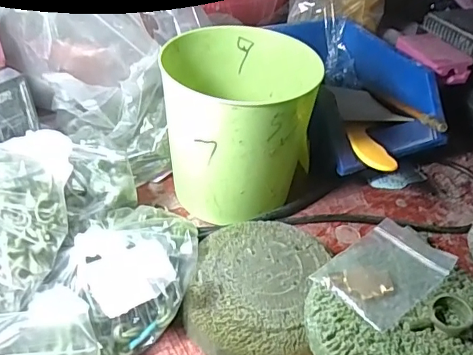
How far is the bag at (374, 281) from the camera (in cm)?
28.4
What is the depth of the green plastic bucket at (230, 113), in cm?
39.1
